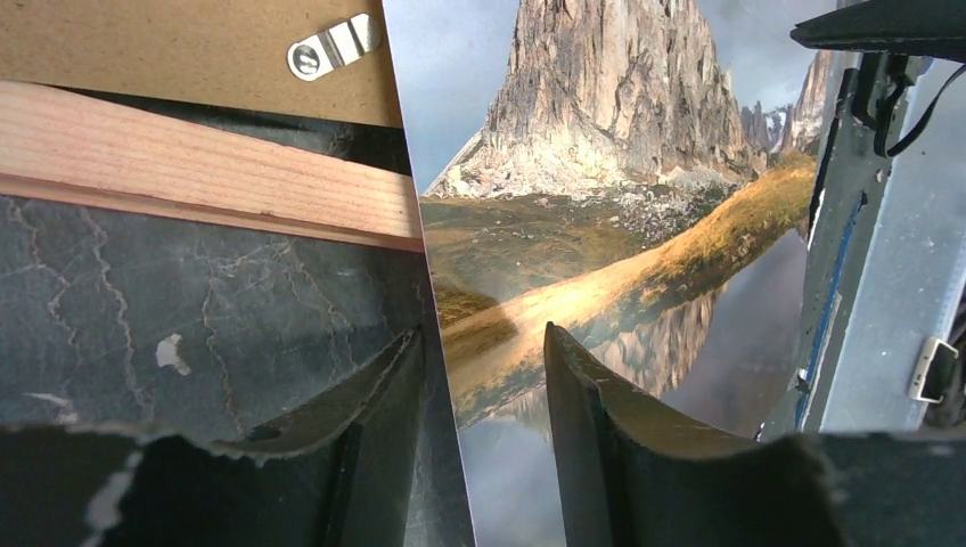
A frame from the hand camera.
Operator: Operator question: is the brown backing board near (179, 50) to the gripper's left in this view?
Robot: Yes.
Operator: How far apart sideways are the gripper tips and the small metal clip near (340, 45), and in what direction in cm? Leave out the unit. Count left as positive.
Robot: +3.1
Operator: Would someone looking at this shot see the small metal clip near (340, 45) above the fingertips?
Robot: Yes.
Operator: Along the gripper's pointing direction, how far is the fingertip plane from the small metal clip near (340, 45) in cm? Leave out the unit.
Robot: 2.8
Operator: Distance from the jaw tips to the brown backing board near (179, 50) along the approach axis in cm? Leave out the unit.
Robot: 0.9
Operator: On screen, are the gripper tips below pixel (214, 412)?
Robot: No.
